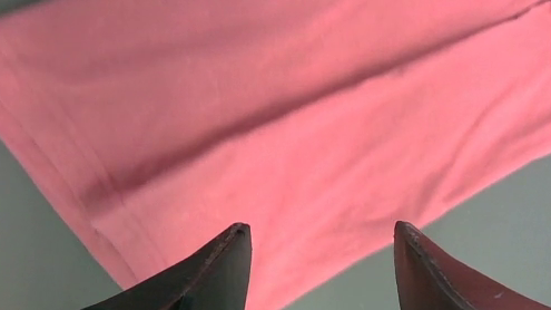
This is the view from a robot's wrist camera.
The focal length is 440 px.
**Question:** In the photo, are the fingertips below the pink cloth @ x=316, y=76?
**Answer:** yes

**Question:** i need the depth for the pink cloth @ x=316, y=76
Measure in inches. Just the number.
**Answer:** 10.6

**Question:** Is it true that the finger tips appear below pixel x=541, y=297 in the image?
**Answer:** no

